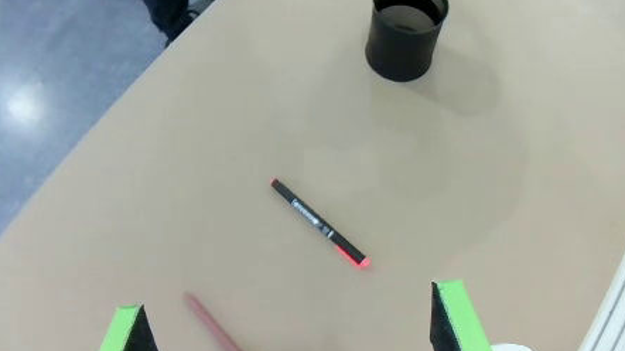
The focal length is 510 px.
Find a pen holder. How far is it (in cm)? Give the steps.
Location: (409, 3)
Opposite edges: (370, 22), (439, 32)
Span in pixels = √((439 − 370)² + (32 − 22)²) = 70 px
True span ≈ 7.4 cm
Distance = focal length × true span ÷ span in pixels = 510 × 7.4 ÷ 70 = 53.9 cm
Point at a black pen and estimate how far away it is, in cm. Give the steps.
Location: (307, 213)
Opposite edges: (273, 180), (366, 266)
Span in pixels = √((366 − 273)² + (266 − 180)²) = 127 px
True span ≈ 13.5 cm
Distance = focal length × true span ÷ span in pixels = 510 × 13.5 ÷ 127 = 54.2 cm
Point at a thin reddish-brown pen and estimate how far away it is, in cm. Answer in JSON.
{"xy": [232, 350], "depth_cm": 49.0}
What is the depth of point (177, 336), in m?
0.501
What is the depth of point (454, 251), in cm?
51.7
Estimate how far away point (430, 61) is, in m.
0.588
